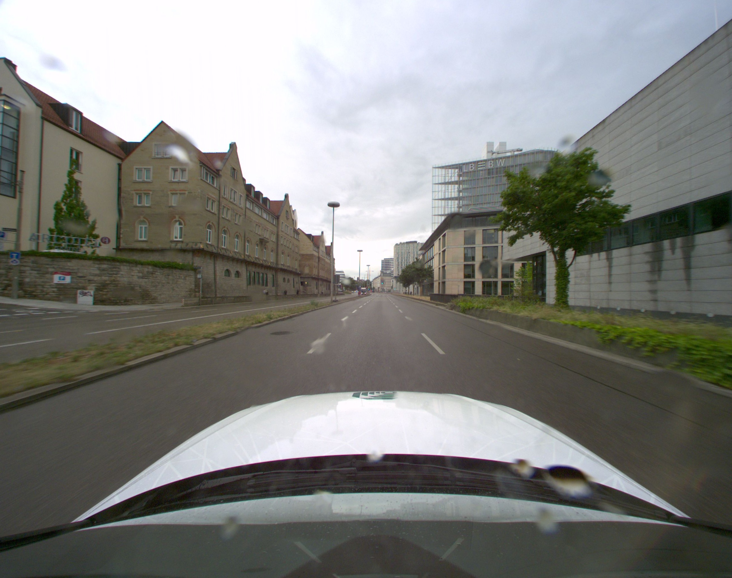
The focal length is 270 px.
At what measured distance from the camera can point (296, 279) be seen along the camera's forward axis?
221 ft

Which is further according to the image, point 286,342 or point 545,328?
point 545,328

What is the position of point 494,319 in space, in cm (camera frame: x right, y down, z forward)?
(545, 139, 1207)

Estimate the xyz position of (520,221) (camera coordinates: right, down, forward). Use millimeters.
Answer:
(8270, -3607, 15211)

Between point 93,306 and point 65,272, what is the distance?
323 centimetres

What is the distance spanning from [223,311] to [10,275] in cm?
1398

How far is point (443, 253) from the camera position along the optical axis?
6601 cm

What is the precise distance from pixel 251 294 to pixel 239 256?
642 cm

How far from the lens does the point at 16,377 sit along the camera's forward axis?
13.9 ft

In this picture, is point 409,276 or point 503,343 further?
point 409,276

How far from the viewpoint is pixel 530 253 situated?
2644 centimetres

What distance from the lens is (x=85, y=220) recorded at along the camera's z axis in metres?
24.5

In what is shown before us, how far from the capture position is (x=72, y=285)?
66.6ft

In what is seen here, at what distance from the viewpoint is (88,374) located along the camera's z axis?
15.5 ft

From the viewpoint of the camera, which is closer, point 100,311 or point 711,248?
point 711,248

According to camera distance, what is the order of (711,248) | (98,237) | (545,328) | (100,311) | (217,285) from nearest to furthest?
(545,328) < (711,248) < (100,311) < (98,237) < (217,285)

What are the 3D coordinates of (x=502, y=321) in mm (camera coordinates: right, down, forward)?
(5455, 1397, 11395)

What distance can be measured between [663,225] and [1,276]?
137 ft

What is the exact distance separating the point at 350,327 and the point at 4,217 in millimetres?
34019

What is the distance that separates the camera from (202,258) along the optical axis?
32.3 metres

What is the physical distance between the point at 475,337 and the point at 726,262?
39.7 feet

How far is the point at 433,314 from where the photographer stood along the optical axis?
16672mm

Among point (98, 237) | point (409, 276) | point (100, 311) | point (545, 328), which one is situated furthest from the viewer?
point (409, 276)
